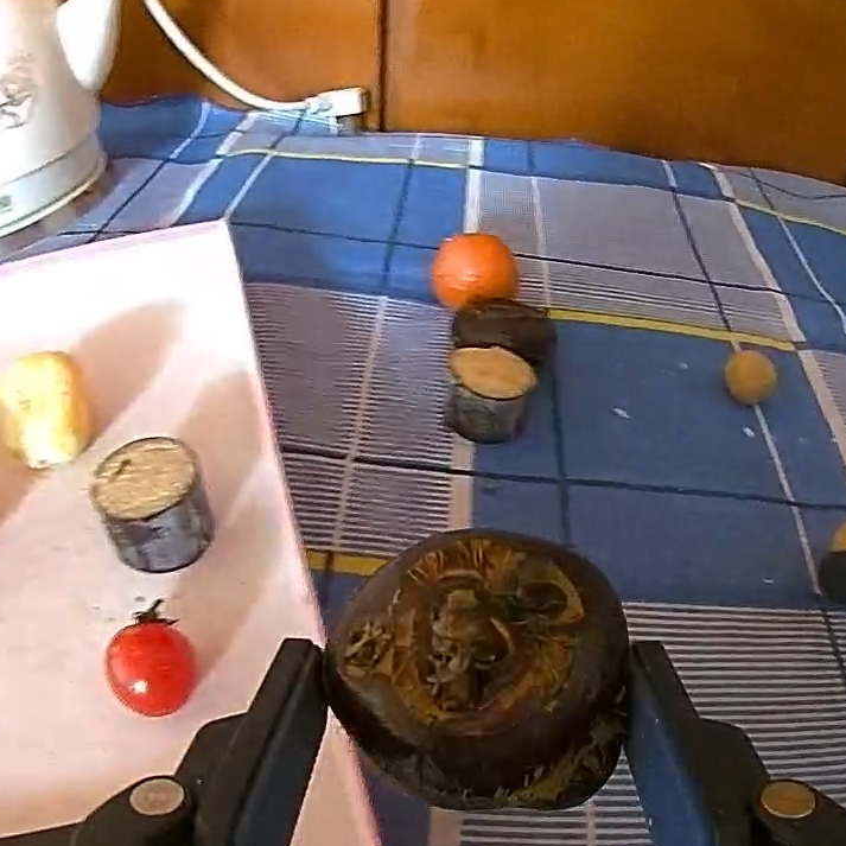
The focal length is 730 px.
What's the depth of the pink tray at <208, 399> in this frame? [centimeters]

27.2 cm

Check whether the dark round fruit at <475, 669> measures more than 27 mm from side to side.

yes

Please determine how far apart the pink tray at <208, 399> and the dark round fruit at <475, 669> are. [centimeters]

20.6 cm

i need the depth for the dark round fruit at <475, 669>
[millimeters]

102 mm

